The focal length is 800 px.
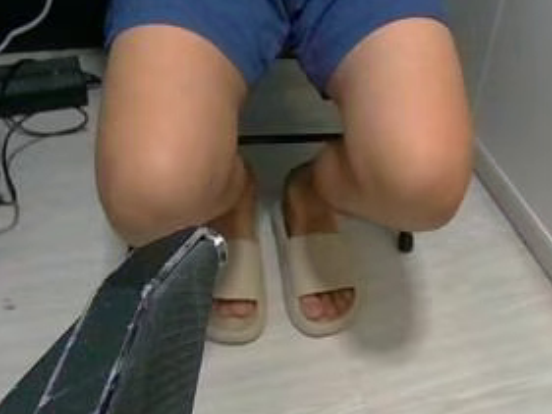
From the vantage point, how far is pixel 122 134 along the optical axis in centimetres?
78.8

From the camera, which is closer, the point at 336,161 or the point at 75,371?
the point at 75,371

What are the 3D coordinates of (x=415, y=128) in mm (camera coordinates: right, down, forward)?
(142, -80, 800)

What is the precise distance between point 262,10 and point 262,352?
47.7cm

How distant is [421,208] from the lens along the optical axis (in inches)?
31.81

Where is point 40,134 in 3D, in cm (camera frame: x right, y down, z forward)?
(-39.4, -12.6, 142.8)

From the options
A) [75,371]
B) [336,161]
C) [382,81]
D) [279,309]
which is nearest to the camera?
[75,371]

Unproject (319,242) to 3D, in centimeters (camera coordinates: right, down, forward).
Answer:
(6.4, 5.0, 116.0)

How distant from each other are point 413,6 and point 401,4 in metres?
0.014

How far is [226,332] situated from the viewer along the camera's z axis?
3.651 feet

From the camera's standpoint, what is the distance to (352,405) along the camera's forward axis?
1.061 metres

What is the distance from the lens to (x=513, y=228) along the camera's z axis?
1293 mm

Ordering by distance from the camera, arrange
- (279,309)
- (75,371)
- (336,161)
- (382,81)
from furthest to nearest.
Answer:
(279,309) → (336,161) → (382,81) → (75,371)

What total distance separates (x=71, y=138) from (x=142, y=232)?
68.1 cm

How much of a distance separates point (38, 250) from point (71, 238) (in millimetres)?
49

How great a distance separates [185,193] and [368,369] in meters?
0.446

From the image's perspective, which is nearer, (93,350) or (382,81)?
(93,350)

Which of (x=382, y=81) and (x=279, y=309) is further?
(x=279, y=309)

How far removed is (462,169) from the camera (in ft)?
2.666

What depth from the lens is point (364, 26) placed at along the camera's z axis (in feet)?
2.841

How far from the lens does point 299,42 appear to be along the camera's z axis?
936mm

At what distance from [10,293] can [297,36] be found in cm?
55.9

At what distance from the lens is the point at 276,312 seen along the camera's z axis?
1.172 metres
